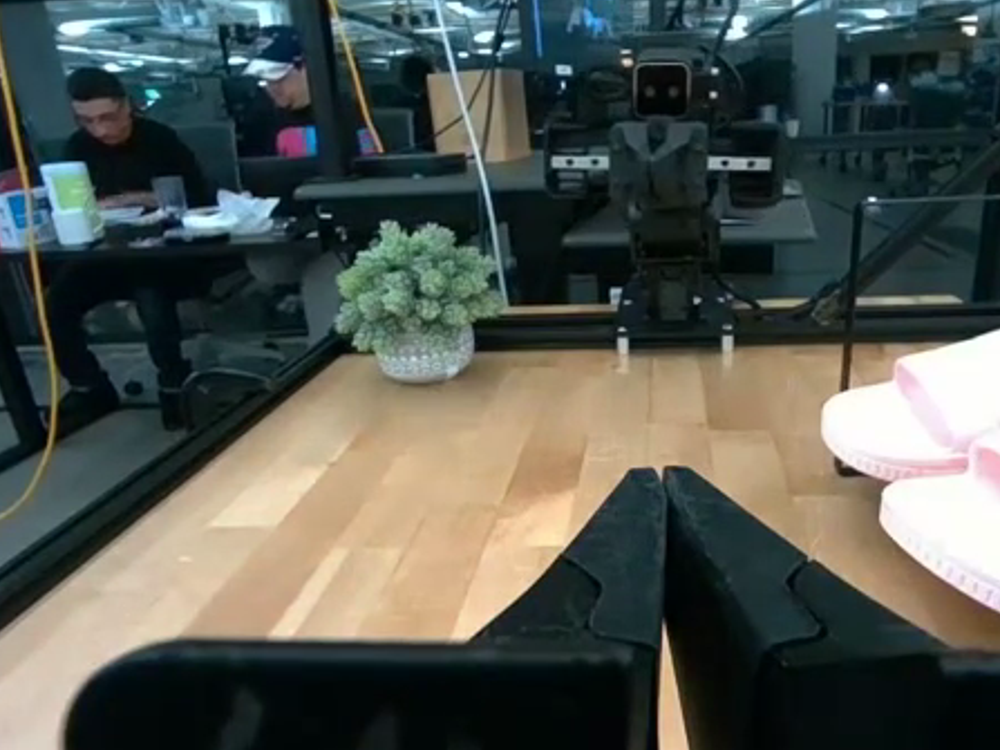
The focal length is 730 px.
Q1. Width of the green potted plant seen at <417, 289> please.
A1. Roughly 12.7 centimetres.

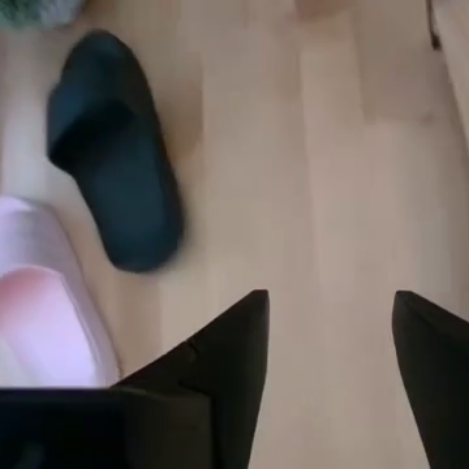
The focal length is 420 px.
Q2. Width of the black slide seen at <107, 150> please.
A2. Roughly 9.6 centimetres.

